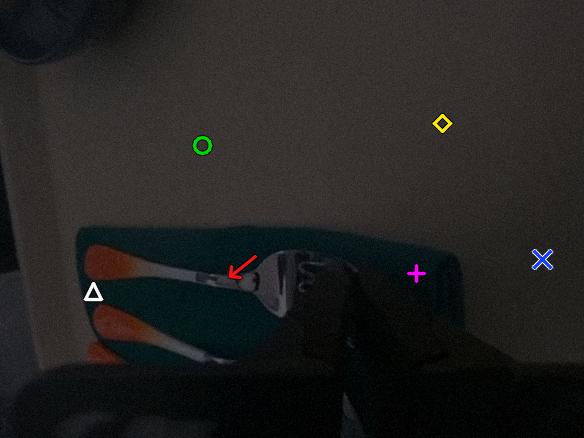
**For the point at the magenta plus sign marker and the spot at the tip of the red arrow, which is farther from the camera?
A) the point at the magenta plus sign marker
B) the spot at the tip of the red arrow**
B)

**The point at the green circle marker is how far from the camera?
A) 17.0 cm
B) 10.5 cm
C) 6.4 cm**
A)

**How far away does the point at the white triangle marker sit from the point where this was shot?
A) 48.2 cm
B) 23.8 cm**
B)

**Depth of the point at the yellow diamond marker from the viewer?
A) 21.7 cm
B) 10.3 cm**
B)

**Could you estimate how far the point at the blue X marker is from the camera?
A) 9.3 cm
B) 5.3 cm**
A)

